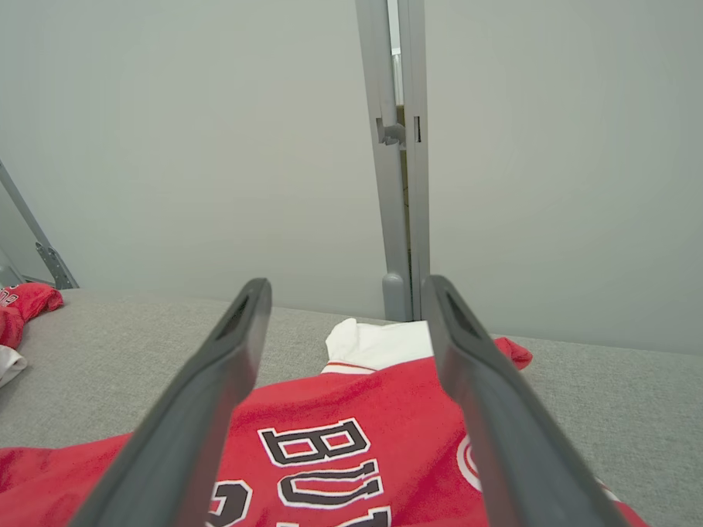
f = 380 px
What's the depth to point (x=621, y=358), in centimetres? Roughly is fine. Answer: 32 centimetres
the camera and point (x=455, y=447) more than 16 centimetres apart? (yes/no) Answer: yes
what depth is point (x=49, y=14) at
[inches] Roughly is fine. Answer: 24 inches
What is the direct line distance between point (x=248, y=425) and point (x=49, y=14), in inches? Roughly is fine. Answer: 31 inches
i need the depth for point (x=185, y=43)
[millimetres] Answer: 560 millimetres
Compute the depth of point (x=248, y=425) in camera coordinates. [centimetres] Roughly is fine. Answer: 26 centimetres
